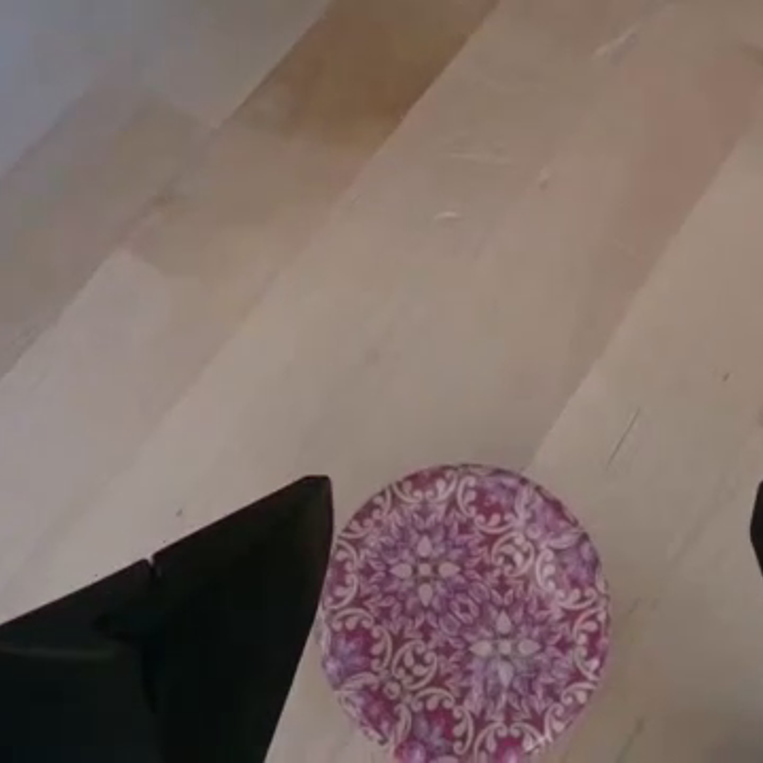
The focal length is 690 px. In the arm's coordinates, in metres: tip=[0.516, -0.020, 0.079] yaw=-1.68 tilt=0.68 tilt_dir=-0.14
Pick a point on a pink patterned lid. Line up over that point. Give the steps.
Pink patterned lid: pixel (460, 615)
Going straight down, the gripper lands at: (519, 539)
Offset right in the image: about -0.012 m
Offset up in the image: about -0.015 m
Image right, in the arm's axes = (cos(yaw), sin(yaw)) = (cos(-1.68), sin(-1.68)) = (-0.109, -0.994)
Image up, in the arm's axes = (-sin(yaw), cos(yaw)) = (0.994, -0.109)
Move = offset right * image right + offset up * image up = -0.012 * (-0.109, -0.994) + (-0.015) * (0.994, -0.109) = (-0.014, 0.014) m
New position = tip + move = (0.516, -0.020) + (-0.014, 0.014) = (0.502, -0.006) m
Distance to move = sqrt((-0.014)^2 + 0.014^2) = 0.01980 m
Lined up before moving (within 0.02 m)? 0.01980 < 0.02, so yes
